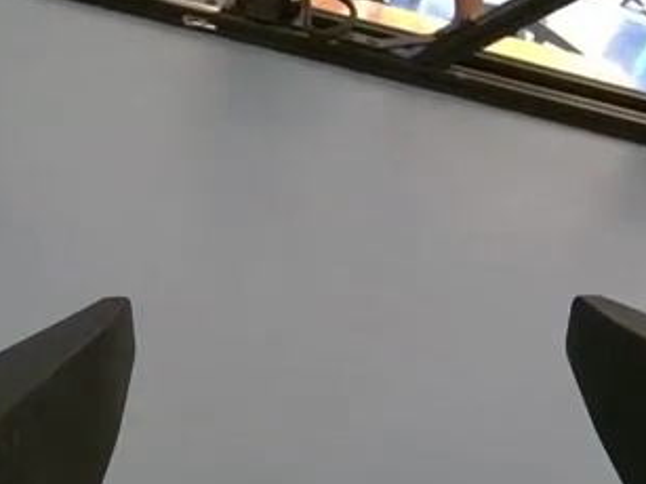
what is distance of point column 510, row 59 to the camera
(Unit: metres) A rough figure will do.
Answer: 0.61 metres.
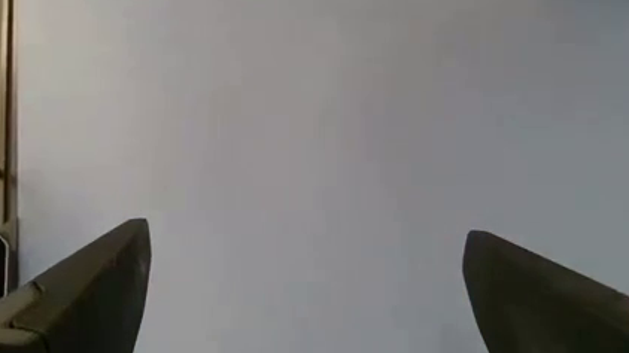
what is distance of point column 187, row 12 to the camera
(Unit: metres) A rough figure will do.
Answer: 0.28 metres.
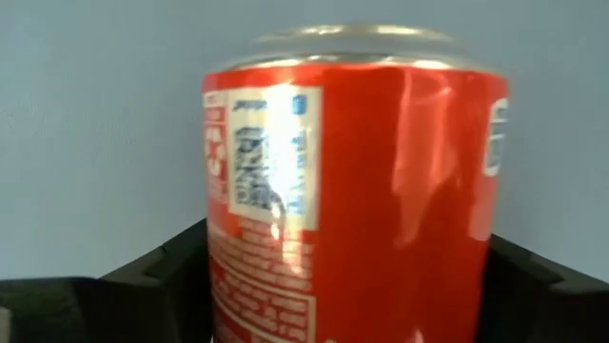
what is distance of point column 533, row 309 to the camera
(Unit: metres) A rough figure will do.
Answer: 0.07 metres.
